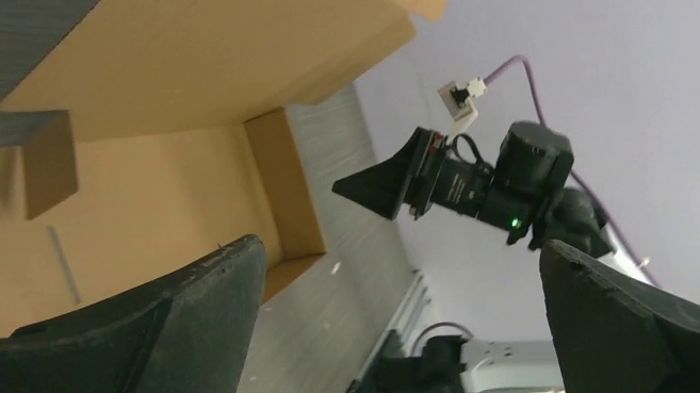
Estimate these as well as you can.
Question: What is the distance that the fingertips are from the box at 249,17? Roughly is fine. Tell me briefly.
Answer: Distance from the fingertips to the box: 0.23 meters.

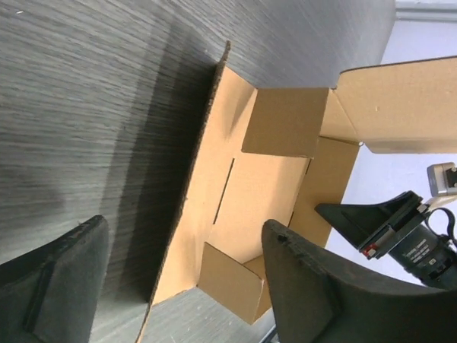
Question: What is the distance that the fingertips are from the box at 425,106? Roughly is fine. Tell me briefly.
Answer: Distance from the fingertips to the box: 0.22 meters.

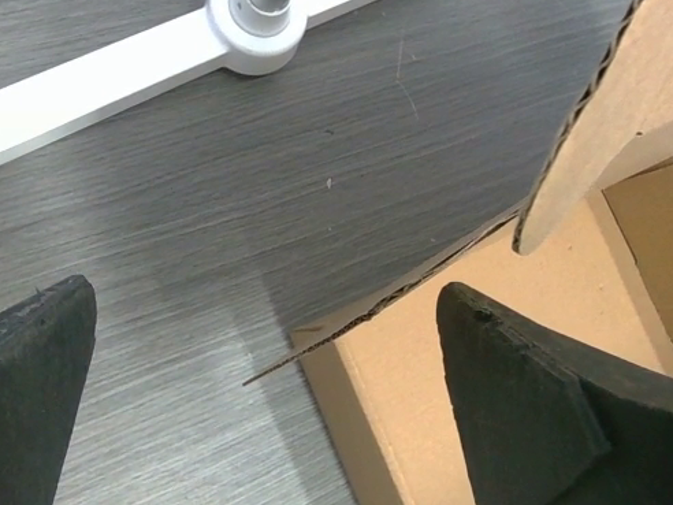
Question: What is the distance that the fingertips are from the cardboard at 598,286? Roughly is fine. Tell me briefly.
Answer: Distance from the fingertips to the cardboard at 598,286: 0.34 meters.

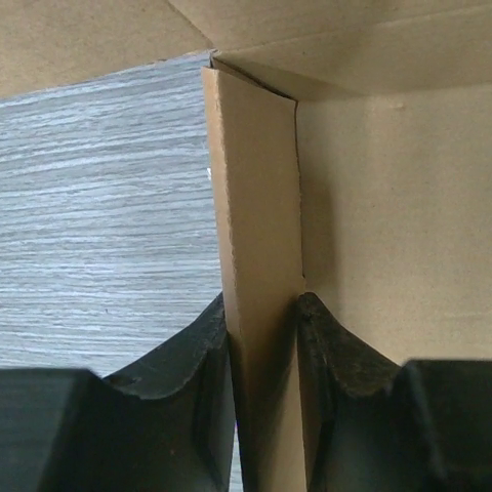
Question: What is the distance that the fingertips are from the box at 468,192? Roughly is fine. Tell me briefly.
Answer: Distance from the fingertips to the box: 0.07 meters.

